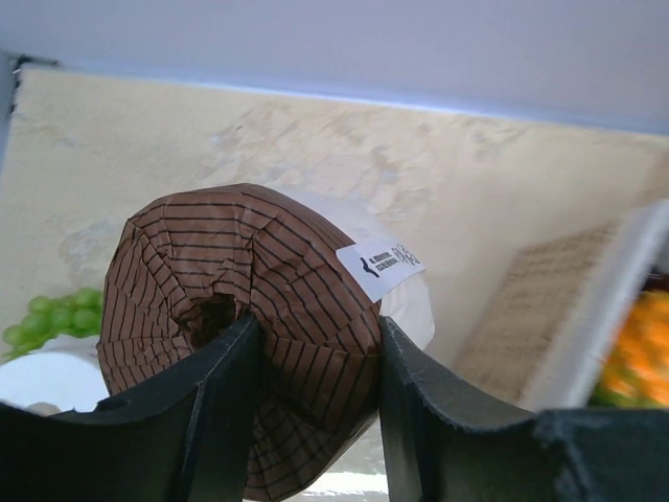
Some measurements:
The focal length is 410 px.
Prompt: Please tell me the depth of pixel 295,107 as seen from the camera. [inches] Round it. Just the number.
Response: 18

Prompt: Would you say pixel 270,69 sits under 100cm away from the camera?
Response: yes

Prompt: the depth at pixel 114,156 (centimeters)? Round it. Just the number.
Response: 43

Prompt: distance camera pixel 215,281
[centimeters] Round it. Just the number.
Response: 14

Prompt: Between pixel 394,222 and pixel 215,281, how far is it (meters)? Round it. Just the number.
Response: 0.33

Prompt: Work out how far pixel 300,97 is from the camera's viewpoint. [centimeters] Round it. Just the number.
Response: 46

